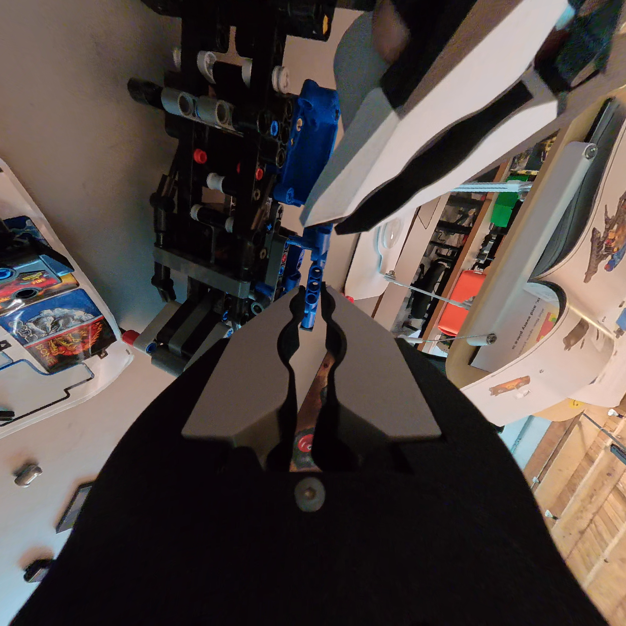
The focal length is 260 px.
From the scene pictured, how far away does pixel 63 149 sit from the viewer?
0.352 feet

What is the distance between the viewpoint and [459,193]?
132.18 inches

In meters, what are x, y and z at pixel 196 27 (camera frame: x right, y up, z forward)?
(-0.043, 0.105, 0.097)

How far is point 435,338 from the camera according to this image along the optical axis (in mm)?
1831

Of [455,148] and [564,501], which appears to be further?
[564,501]

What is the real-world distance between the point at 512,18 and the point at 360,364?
0.095 meters

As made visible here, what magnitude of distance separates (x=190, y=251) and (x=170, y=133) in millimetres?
50

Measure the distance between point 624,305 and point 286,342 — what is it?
17.32 inches

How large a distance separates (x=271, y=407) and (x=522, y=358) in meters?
0.258

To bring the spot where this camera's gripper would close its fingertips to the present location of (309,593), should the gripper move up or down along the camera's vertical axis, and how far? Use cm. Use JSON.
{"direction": "down", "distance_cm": 5.6}

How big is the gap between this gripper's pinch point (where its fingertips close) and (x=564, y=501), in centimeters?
739.5

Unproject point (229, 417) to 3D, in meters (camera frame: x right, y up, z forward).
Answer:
(-0.021, -0.027, 0.067)

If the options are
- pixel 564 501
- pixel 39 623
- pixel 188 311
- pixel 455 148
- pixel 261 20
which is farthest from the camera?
pixel 564 501

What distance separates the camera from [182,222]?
12.6 cm

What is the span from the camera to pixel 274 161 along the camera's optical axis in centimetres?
10.6

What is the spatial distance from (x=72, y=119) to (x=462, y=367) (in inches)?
14.29

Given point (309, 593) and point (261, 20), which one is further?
point (261, 20)

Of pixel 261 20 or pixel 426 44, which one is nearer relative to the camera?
pixel 426 44

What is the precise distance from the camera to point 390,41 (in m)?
0.082

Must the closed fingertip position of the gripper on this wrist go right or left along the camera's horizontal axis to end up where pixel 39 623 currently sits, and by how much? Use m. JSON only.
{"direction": "left", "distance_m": 0.040}

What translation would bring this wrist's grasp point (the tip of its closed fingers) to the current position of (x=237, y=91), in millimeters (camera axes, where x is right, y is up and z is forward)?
(-30, 71, -50)

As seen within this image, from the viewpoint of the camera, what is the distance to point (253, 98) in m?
0.098

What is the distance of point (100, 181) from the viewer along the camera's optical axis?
0.120 m

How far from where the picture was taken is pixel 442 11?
6.4cm

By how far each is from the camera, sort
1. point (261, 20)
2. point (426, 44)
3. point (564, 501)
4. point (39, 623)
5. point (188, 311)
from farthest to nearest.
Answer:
point (564, 501) > point (188, 311) > point (261, 20) > point (426, 44) > point (39, 623)

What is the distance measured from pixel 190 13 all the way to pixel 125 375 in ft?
0.589

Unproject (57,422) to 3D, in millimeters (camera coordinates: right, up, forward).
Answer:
(-142, -61, 146)
